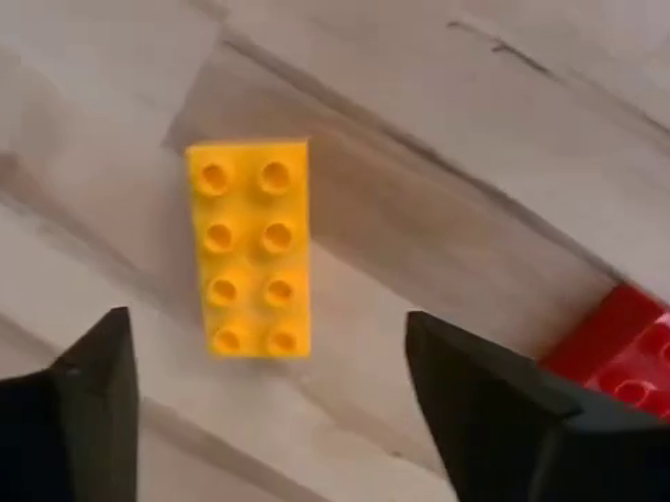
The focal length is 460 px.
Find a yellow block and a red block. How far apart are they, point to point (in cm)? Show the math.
Yellow block: at (246, 175), depth ≈ 12.0 cm
Red block: at (634, 354), depth ≈ 12.7 cm
Offset in the image plane ≈ 12.0 cm
Depth offset = 12.7 − 12.0 = 0.7 cm
Total distance = √(offset in the image plane² + depth offset²) = √(12.0² + 0.7²) = 12.0 cm
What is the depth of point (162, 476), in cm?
18.7
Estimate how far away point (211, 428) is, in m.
0.17
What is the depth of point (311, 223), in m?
0.14
